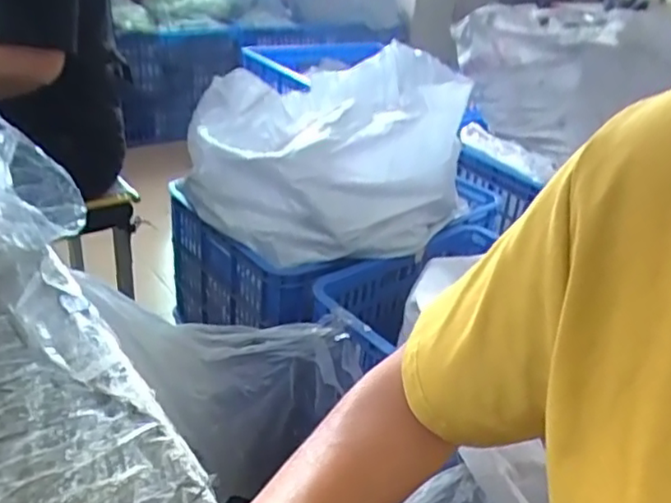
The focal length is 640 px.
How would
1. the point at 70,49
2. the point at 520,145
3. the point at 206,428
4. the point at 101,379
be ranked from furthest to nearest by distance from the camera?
the point at 520,145 → the point at 70,49 → the point at 206,428 → the point at 101,379

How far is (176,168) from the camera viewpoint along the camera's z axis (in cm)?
263.6

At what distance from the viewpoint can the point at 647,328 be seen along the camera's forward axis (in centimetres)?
23.2

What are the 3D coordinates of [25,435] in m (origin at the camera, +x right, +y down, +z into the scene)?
(-0.215, 0.128, 0.442)

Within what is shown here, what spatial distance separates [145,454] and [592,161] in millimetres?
340

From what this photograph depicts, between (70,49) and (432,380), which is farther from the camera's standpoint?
(70,49)

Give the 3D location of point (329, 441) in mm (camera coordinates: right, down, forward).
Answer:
(-3, 107, 359)

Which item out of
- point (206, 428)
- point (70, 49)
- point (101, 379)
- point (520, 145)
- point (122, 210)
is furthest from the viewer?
point (520, 145)

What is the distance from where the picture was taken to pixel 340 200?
0.996m

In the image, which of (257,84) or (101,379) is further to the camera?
(257,84)

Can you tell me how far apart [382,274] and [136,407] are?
62.5 cm

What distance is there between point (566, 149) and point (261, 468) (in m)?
1.207

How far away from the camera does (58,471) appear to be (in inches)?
16.36

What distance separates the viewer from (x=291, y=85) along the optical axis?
96.43 inches

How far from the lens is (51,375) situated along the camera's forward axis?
1.613 ft

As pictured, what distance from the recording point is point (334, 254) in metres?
1.010

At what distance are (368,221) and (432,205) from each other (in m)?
0.131

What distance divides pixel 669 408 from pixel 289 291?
2.627 feet

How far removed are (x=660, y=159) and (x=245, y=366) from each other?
27.75 inches

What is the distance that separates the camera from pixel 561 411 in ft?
0.865

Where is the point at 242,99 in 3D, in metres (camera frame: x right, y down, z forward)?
(-0.165, -0.270, 1.125)

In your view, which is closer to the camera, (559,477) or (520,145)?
(559,477)

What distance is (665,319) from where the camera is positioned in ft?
0.744
